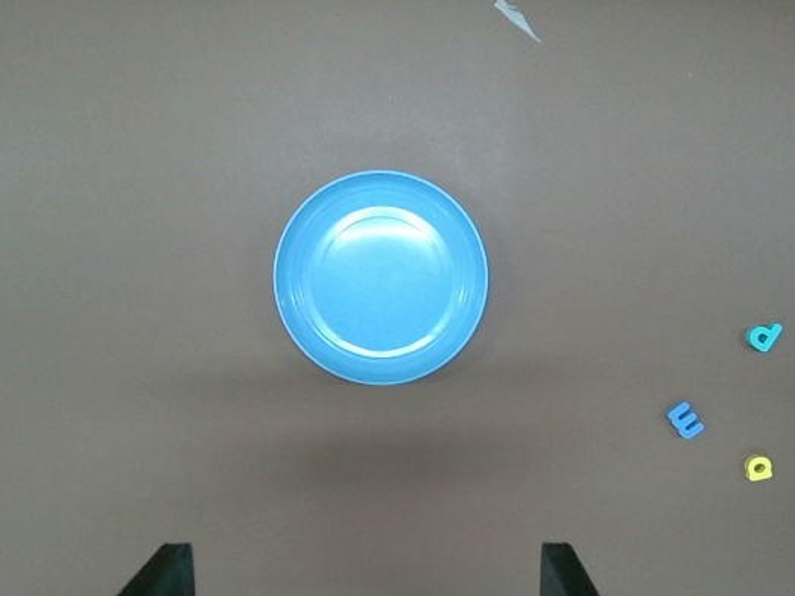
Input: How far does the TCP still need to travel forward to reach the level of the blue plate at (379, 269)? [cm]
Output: Roughly 40.4cm ahead of the tips.
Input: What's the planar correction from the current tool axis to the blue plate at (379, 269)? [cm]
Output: You'd move 1.6cm to the left and 8.7cm up.
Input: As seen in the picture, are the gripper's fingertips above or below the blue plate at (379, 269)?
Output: The gripper's fingertips appear below the blue plate at (379, 269) in the picture.
